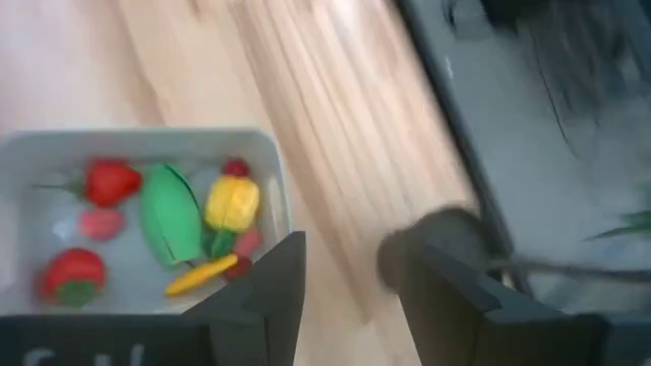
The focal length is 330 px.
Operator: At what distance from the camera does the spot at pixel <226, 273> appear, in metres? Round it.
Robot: 0.31 m
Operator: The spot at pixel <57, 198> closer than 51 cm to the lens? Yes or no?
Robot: Yes
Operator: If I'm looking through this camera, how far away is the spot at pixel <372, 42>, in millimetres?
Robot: 470 mm
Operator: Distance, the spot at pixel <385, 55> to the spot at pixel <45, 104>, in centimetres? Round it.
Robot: 40 cm
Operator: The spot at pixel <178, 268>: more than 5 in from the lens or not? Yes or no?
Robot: Yes
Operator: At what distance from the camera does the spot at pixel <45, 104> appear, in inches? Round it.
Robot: 11 in
